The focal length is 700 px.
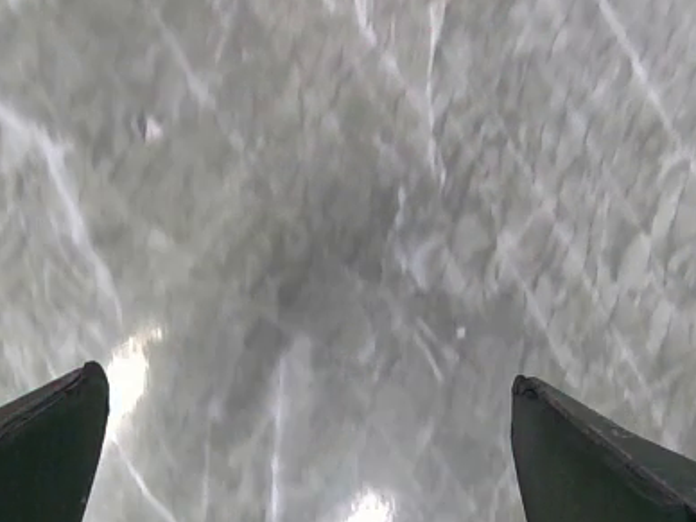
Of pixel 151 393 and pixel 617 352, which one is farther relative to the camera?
pixel 617 352

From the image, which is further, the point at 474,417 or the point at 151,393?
the point at 474,417

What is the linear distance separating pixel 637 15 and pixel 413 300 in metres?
0.174

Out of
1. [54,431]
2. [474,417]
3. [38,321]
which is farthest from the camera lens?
[474,417]

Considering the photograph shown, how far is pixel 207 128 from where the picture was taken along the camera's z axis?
302 mm

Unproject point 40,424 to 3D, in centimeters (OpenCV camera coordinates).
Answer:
(-5.1, 2.7, 11.3)

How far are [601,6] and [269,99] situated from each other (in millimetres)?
163

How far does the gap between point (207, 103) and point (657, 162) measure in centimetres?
20.9

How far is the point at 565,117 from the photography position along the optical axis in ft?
1.079

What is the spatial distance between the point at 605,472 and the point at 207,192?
23.2 centimetres

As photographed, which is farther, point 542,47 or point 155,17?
point 542,47

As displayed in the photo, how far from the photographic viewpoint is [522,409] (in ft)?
0.462

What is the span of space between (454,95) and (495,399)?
137 mm

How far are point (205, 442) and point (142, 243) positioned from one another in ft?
0.287

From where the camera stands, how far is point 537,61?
0.329m

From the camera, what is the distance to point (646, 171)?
1.092ft

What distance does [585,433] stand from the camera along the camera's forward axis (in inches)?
4.17

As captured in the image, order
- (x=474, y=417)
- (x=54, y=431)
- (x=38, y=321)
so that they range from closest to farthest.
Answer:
(x=54, y=431), (x=38, y=321), (x=474, y=417)

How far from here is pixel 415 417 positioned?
30.5 centimetres

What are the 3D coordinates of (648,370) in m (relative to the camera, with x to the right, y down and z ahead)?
(0.139, 0.051, 0.324)

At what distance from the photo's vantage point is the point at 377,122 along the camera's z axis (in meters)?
0.314

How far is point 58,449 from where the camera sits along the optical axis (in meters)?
0.120

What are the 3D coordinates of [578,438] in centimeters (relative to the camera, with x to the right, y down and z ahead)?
(3.6, 2.7, 10.7)
